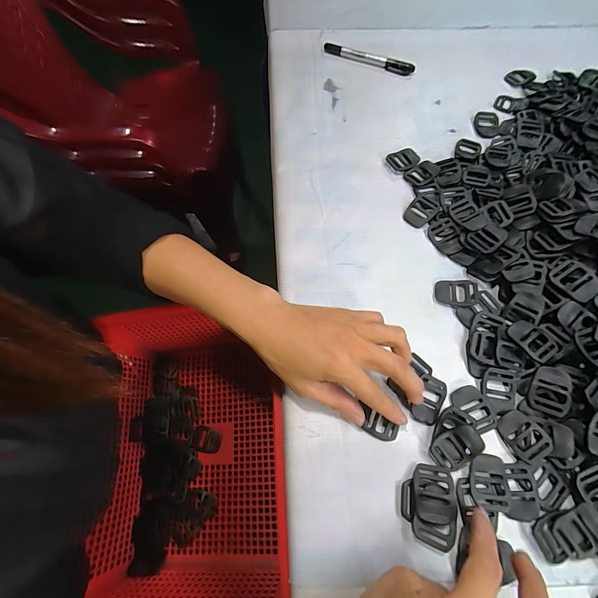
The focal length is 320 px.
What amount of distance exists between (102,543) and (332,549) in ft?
0.850

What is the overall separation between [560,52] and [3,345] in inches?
32.13

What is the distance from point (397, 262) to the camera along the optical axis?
0.331m

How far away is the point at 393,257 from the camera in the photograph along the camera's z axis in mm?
334

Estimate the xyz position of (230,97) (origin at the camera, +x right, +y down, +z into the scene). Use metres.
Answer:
(-0.218, -0.637, 1.009)

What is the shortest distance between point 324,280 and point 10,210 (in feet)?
0.807

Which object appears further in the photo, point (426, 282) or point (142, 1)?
point (142, 1)

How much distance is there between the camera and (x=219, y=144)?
119.2 centimetres

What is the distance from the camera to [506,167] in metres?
0.367

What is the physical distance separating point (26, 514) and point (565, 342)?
16.03 inches

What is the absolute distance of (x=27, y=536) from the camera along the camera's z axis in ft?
0.590

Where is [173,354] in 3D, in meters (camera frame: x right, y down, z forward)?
(-0.175, 0.078, 0.447)

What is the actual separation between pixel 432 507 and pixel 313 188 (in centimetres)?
32.2

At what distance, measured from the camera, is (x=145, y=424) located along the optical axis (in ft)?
1.331

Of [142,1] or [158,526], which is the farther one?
[142,1]

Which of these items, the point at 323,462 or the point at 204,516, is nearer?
the point at 323,462

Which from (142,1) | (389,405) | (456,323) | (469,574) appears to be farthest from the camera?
(142,1)

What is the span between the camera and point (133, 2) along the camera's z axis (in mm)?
801

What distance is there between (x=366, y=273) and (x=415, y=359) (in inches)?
3.84

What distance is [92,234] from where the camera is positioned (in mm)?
245

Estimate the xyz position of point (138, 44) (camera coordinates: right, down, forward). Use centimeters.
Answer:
(-44.5, -70.4, 88.3)

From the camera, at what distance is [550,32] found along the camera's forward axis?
1.669ft

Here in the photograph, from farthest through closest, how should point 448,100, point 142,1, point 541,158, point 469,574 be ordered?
point 142,1 → point 448,100 → point 541,158 → point 469,574
